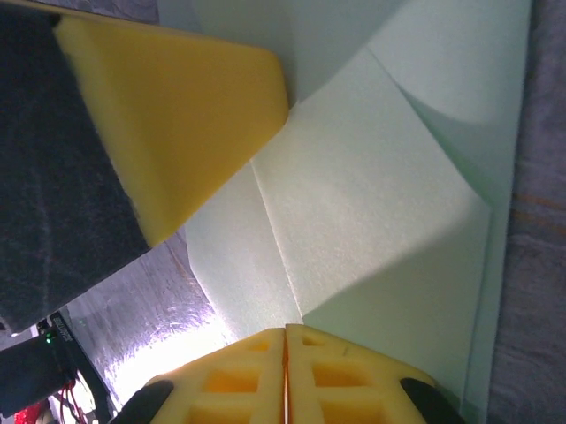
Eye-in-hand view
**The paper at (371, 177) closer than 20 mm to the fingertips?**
No.

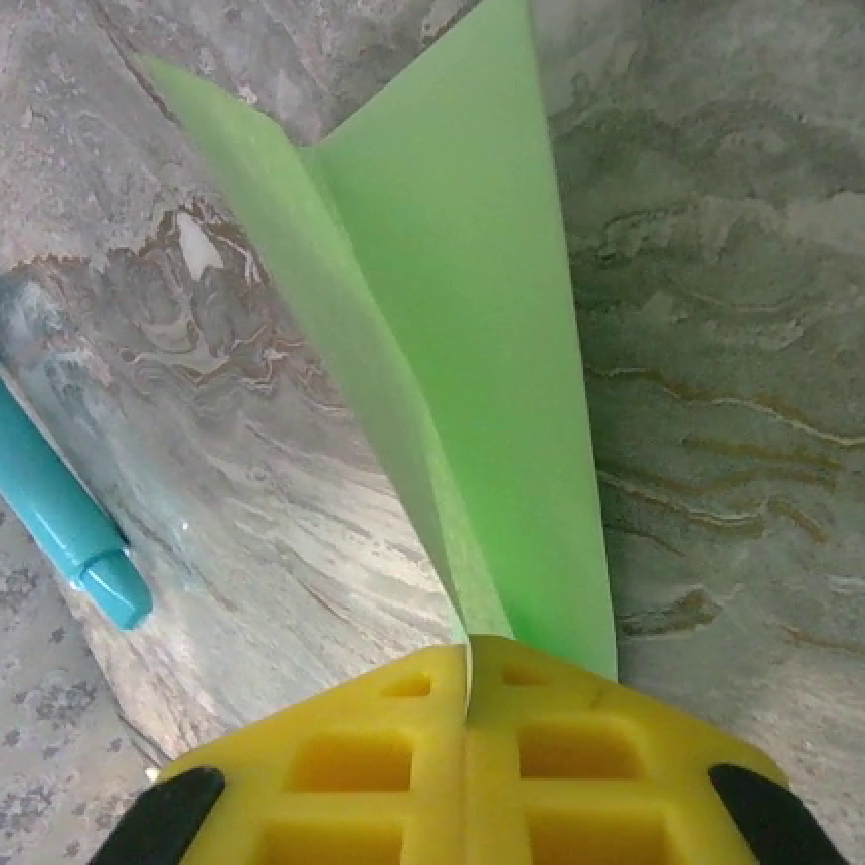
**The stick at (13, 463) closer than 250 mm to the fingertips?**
No.

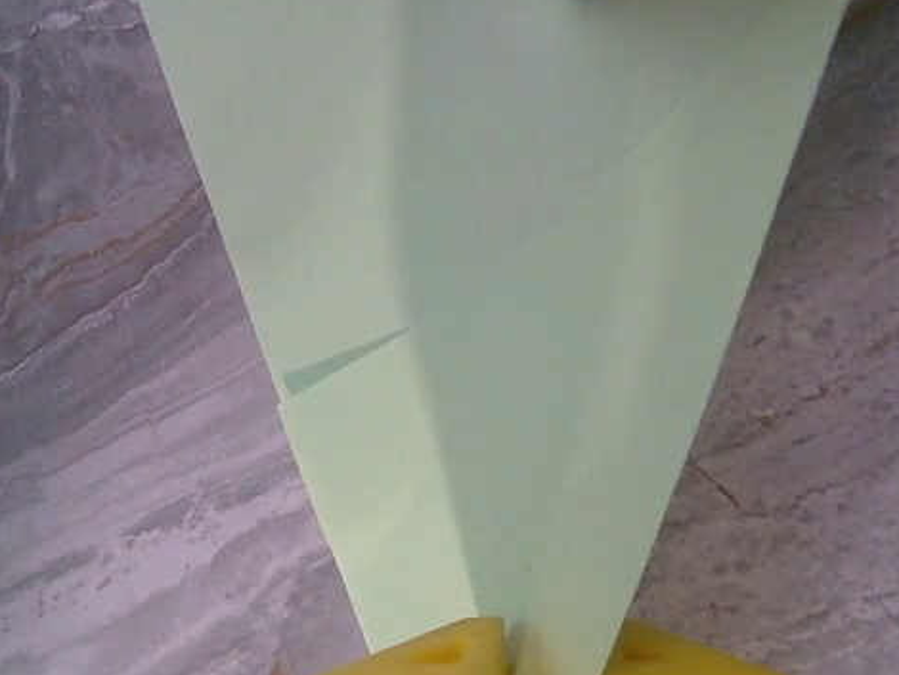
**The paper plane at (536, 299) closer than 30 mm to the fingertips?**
No.

